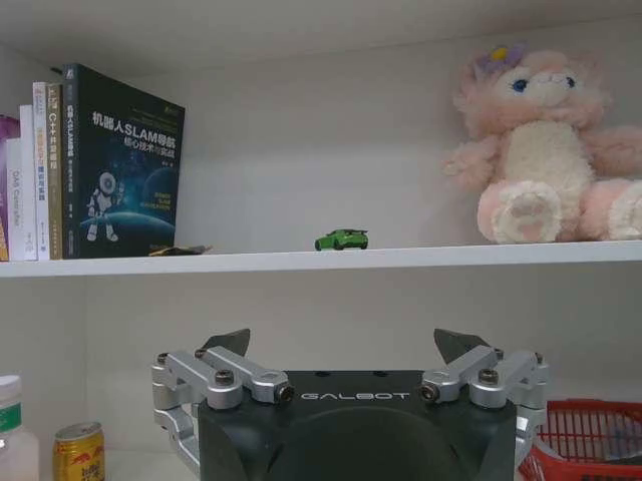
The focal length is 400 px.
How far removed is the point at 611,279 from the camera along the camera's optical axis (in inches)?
22.40

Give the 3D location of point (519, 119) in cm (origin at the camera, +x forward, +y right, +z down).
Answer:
(48.2, 24.2, -15.5)

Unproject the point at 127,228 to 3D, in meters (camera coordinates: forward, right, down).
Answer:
(0.590, -0.291, -0.025)

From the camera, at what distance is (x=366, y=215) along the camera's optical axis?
0.627 meters

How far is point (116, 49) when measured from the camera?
0.606 m

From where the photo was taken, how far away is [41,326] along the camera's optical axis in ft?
2.067

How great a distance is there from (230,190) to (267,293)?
18.4 centimetres

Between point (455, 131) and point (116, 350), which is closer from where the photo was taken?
point (455, 131)

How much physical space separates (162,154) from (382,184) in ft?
1.189

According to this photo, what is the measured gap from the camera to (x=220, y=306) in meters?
0.675

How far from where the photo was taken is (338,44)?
0.609m

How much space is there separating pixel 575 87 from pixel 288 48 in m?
0.403

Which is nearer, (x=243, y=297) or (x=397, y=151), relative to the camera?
(x=397, y=151)

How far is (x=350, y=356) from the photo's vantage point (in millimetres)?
635

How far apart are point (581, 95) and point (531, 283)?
263 millimetres

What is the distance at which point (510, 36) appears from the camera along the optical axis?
23.19 inches
